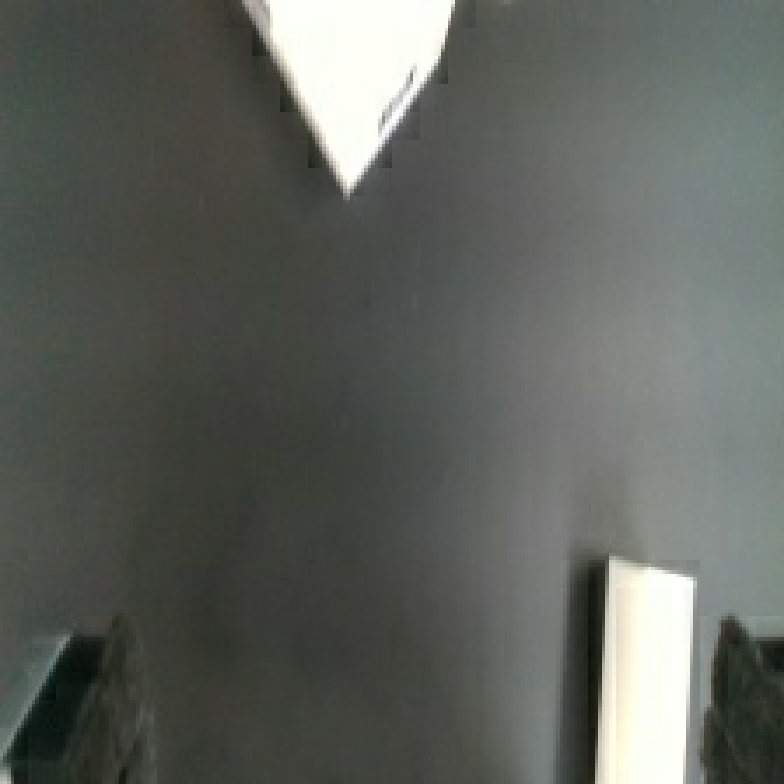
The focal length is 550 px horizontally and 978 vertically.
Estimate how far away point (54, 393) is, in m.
0.221
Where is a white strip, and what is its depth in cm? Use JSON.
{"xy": [649, 666], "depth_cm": 21.5}
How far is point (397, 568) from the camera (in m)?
0.235
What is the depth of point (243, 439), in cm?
23.0
